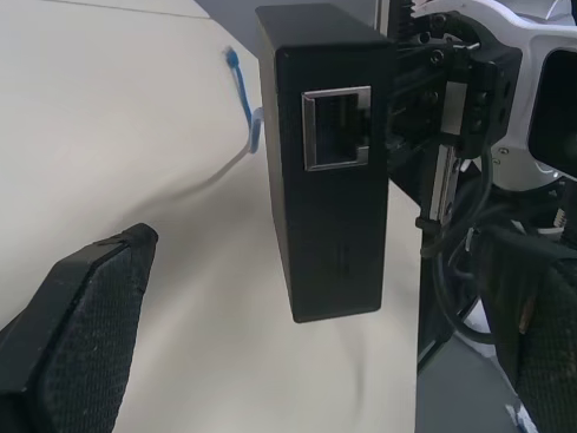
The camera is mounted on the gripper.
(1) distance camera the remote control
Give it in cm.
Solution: No remote control in this image.
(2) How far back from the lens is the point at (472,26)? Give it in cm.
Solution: 16.7 cm.
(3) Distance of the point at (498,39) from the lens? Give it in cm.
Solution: 16.6 cm.
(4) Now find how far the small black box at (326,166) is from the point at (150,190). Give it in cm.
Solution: 19.2 cm.
